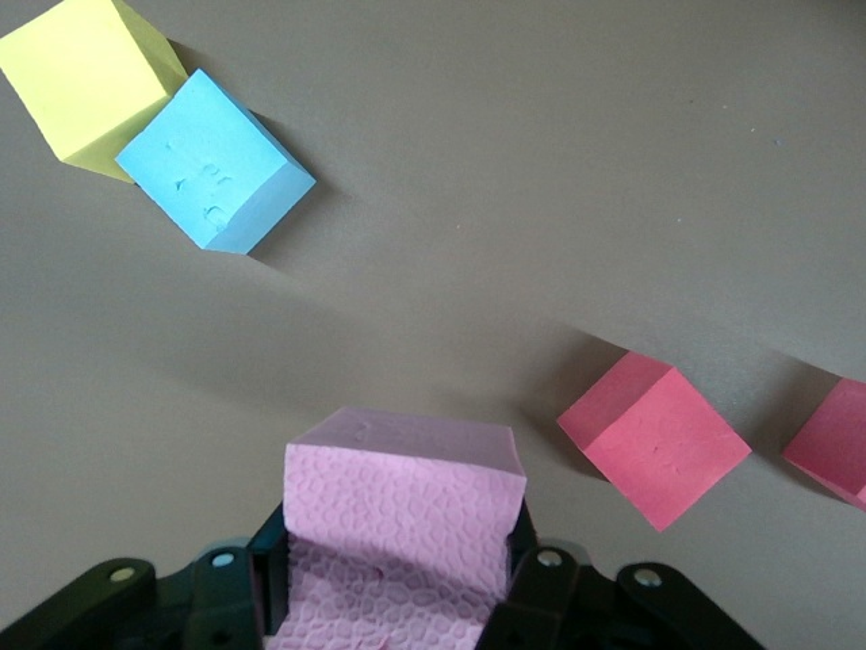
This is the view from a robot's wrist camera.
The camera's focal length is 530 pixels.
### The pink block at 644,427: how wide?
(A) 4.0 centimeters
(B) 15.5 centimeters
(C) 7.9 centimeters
C

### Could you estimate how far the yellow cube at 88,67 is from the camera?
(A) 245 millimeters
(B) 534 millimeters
A

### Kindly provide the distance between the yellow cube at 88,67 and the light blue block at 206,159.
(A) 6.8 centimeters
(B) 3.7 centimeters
A

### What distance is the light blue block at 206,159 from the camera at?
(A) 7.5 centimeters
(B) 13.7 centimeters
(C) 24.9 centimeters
C

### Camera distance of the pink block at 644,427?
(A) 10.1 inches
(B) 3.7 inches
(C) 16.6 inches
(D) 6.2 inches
A

